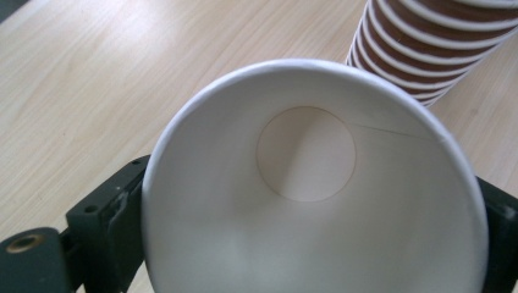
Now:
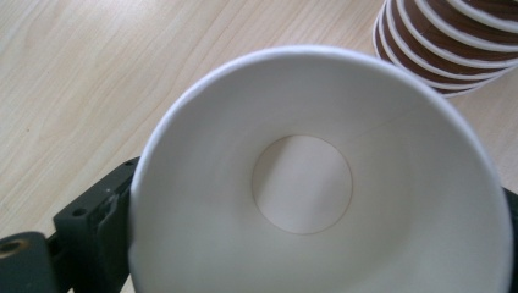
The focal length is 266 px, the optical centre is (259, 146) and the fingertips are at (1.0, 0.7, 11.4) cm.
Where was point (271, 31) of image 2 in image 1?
[272, 55]
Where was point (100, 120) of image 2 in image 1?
[125, 127]
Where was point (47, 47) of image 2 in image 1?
[86, 69]
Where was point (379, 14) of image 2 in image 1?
[354, 37]
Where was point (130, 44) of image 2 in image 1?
[153, 68]
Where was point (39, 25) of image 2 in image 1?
[82, 53]
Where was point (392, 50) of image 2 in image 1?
[374, 62]
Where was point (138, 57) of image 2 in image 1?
[160, 79]
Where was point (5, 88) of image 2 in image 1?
[49, 101]
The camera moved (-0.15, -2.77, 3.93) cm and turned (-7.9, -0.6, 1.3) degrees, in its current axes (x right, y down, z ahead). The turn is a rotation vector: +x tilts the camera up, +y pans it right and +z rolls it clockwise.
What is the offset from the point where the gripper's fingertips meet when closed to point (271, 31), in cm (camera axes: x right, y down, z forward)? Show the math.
In image 1: (272, 55)
Lens distortion: small, but there's too little parallax to triangulate reliably
Estimated depth: about 19.6 cm
Right of the camera = (x - centre x) * depth / focal length = (271 - 259) * 19.6 / 266 = 0.9 cm
Down from the camera = (y - centre y) * depth / focal length = (31 - 146) * 19.6 / 266 = -8.5 cm
From the fingertips = (right, down, depth) - fingertips = (0.9, -8.5, 19.6) - (1.0, 0.7, 11.4) = (-0.1, -9.2, 8.2) cm
Between the fingers? no
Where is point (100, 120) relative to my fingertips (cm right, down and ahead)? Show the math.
In image 1: (125, 127)
Lens distortion: small
With the camera's turn undone = (125, 127) rotated by (7.9, 0.6, -1.3) degrees = (125, 93)
Shift in y = 93 - 120 = -27 px
Pixels from centre = 93 - 146 = -53 px
Depth = (focal length * move down - pixels from centre * move ahead) / shift = (266 * (-2.77) - (-53) * 3.93) / (-27) = (-736.82 - (-208.29)) / (-27) = -528.53 / (-27) = 19.6 cm
Right of the camera = (x - centre x) * depth / focal length = (100 - 259) * 19.6 / 266 = -11.7 cm
Down from the camera = (y - centre y) * depth / focal length = (120 - 146) * 19.6 / 266 = -1.9 cm
From the fingertips = (right, down, depth) - fingertips = (-11.7, -1.9, 19.6) - (1.0, 0.7, 11.4) = (-12.7, -2.6, 8.2) cm
Between the fingers? no
